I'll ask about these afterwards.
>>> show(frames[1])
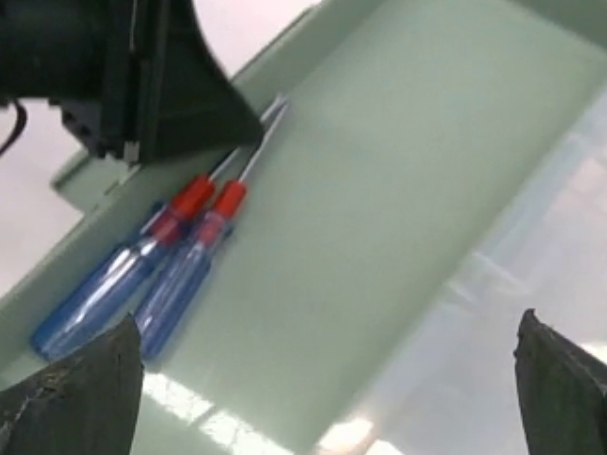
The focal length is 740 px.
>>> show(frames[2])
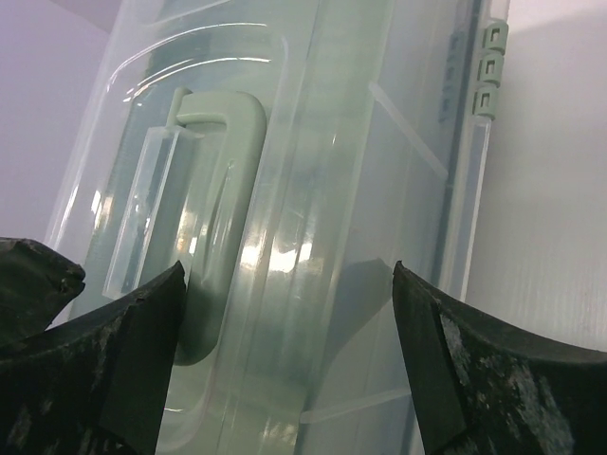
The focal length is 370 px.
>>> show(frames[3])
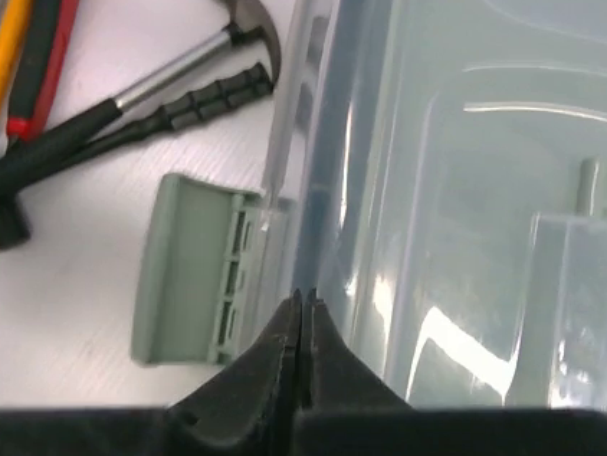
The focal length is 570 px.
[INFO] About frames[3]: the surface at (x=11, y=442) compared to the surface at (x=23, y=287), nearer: the surface at (x=11, y=442)
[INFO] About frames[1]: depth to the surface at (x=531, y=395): 5 inches
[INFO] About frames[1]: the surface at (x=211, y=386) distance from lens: 14 inches
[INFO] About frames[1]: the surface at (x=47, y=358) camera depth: 14 inches
